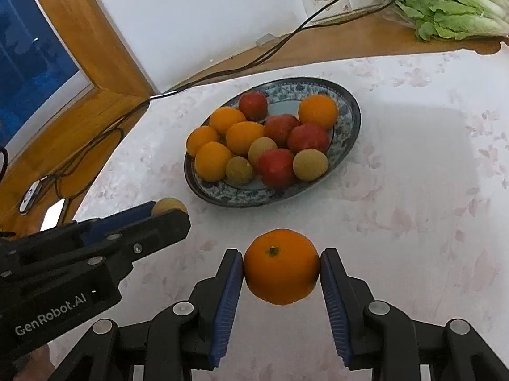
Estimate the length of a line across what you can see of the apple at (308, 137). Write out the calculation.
Real span ≈ 3.3 cm
Edges: (287, 139), (329, 137)
Span in pixels = √((329 - 287)² + (139 - 137)²) = 42 px
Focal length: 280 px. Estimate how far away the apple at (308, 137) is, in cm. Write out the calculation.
Distance from the camera = focal length · real span / span in pixels = 280 · 3.3 / 42 = 22.0 cm
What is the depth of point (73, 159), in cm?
46.9
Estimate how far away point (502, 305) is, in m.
0.11
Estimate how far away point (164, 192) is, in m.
0.27
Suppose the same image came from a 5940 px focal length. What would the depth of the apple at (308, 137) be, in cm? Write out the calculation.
Distance from the camera = focal length · real span / span in pixels = 5940 · 3.3 / 42 = 466.7 cm
